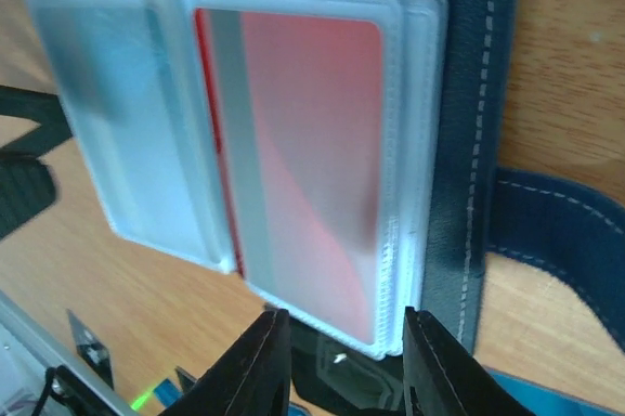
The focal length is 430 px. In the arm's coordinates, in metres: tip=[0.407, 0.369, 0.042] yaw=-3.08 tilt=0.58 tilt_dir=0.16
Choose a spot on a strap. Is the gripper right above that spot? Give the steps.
Strap: at (555, 224)
Going straight down, the gripper lands at: (379, 292)
Error right in the image ≈ 0.034 m
Error up in the image ≈ 0.027 m
Image right, in the arm's axes = (cos(yaw), sin(yaw)) = (cos(-3.08), sin(-3.08)) = (-0.998, -0.062)
Image up, in the arm's axes = (-sin(yaw), cos(yaw)) = (0.062, -0.998)
Move = error right × image right + error up × image up = 0.034 × (-0.998, -0.062) + 0.027 × (0.062, -0.998) = (-0.032, -0.029) m
Goal = tip + move = (0.407, 0.369) + (-0.032, -0.029) = (0.375, 0.340) m
Distance to move = √((-0.032)² + (-0.029)²) = 0.043 m
Lined up (within 0.02 m)? 0.043 ≥ 0.02, so no
